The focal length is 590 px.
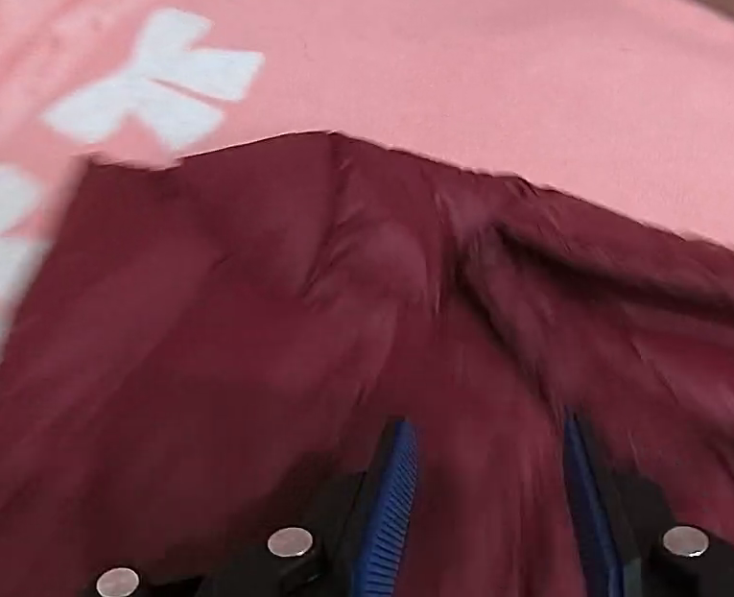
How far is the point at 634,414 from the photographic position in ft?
0.565

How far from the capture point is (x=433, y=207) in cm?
21.9

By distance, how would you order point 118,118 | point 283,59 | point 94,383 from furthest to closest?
1. point 283,59
2. point 118,118
3. point 94,383

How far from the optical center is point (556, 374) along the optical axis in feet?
0.593

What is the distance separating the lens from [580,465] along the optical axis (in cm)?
9.5

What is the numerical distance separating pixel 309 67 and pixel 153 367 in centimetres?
18.9

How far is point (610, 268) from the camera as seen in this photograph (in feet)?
0.634

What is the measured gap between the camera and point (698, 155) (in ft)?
0.886

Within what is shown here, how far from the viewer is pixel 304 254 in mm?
200

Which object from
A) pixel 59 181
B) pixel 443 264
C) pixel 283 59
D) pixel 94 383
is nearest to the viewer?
pixel 94 383

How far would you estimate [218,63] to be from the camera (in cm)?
29.5

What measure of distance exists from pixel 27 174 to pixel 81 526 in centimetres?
17.6

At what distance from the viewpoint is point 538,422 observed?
17.1 centimetres

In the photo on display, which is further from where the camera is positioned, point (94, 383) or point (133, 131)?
point (133, 131)

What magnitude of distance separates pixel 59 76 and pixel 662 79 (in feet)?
1.143

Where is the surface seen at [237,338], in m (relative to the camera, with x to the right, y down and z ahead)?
(-0.041, 0.012, 0.183)

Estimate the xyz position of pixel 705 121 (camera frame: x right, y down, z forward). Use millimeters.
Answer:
(189, -102, 285)

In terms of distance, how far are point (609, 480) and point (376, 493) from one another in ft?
0.124

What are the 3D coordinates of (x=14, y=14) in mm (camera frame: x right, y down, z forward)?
(-220, -160, 278)

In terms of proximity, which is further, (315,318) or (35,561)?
(315,318)

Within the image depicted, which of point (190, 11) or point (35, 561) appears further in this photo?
point (190, 11)

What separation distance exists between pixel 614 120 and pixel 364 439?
0.218 meters

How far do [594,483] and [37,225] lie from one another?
23.6cm
